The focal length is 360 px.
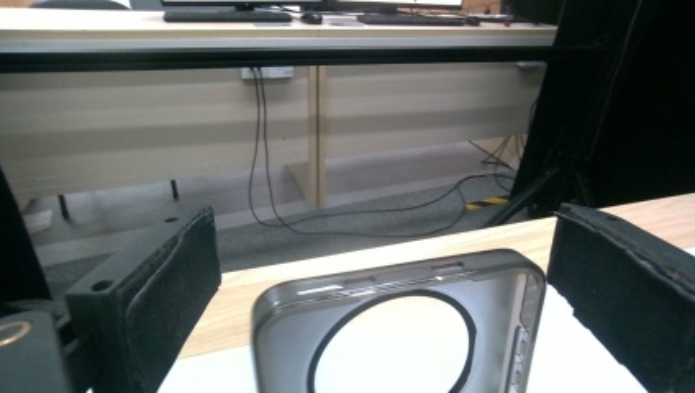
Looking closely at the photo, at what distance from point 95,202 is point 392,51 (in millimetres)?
1517

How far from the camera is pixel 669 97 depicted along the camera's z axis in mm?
1135

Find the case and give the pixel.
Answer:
(369, 284)

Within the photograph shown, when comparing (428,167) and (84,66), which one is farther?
(428,167)

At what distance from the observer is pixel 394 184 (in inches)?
72.13

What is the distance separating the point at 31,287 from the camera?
3.198ft

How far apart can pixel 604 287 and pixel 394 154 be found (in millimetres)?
2072

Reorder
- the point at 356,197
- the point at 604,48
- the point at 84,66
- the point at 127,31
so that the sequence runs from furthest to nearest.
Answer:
1. the point at 356,197
2. the point at 604,48
3. the point at 127,31
4. the point at 84,66

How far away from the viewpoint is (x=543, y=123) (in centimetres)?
128.0

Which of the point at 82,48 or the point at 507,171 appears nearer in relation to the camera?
the point at 82,48

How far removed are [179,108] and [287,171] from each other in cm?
71.4

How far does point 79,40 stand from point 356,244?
109.5 cm

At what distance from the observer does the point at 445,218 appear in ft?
5.349

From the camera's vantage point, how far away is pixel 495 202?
177.0 centimetres

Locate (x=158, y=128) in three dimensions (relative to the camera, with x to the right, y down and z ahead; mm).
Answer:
(-628, -225, 1171)

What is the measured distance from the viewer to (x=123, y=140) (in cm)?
114.7

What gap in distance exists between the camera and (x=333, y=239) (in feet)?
4.797

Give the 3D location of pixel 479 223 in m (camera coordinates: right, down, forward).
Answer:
(0.595, 0.123, 1.607)
